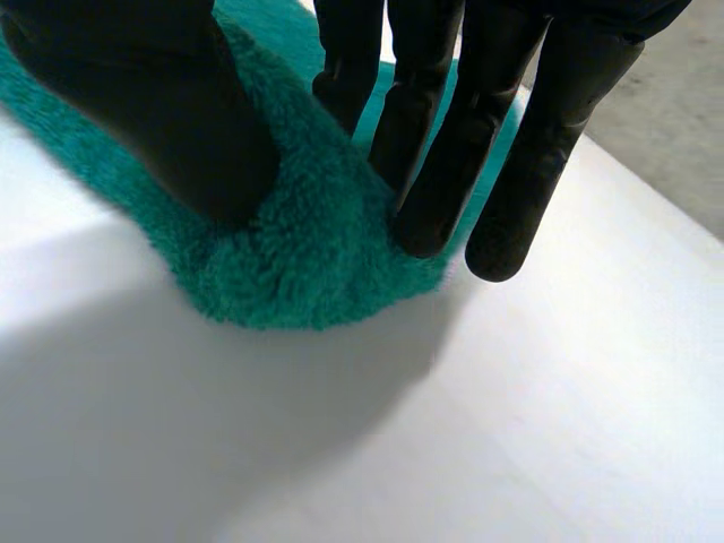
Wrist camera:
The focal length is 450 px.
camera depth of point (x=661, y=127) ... 525 millimetres.
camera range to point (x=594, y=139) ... 567 millimetres.
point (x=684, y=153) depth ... 520 millimetres.
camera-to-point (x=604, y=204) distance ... 453 millimetres.
